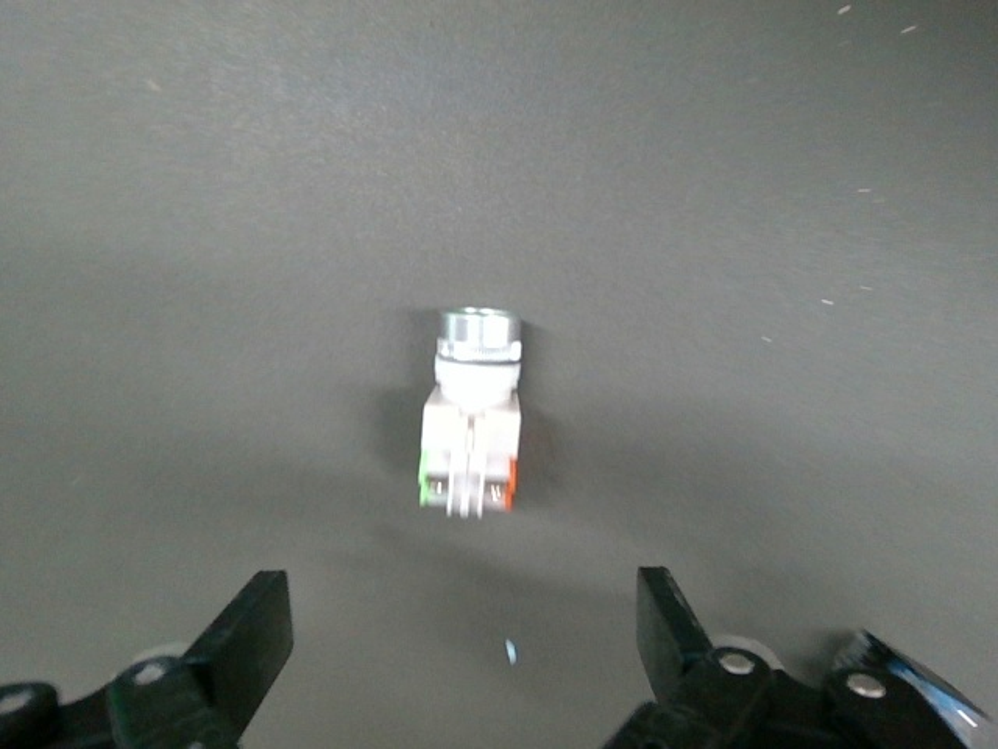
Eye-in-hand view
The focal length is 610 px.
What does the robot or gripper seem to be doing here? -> It seems to be approaching a small item on a plain surface, perhaps to pick it up.
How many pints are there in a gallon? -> Eight pints
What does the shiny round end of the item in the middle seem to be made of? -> It looks like silvery metal.
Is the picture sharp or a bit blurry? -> A bit blurry
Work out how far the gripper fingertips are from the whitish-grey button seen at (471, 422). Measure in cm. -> Close to 5 cm.
